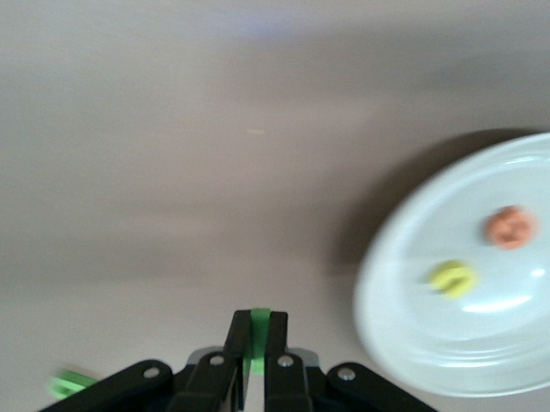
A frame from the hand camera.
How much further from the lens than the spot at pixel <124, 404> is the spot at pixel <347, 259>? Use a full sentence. The depth of the spot at pixel <347, 259> minus the depth of the spot at pixel <124, 404> comes out to 13.9 centimeters.
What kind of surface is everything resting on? A plain, smooth greyish surface
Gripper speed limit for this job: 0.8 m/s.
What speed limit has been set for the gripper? 0.8 m/s
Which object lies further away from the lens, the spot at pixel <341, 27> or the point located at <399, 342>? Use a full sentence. Between the spot at pixel <341, 27> and the point located at <399, 342>, the greater distance from the camera belongs to the point located at <399, 342>.
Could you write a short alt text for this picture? A black gripper near a white dish holding an orange piece and a yellow piece.
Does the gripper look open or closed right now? Closed, or nearly so
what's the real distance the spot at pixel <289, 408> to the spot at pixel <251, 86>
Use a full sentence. Going straight from the spot at pixel <289, 408> to the spot at pixel <251, 86> covers 15.1 centimeters.
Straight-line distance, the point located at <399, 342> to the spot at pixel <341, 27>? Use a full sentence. The point located at <399, 342> and the spot at pixel <341, 27> sit about 20.9 centimeters from each other.
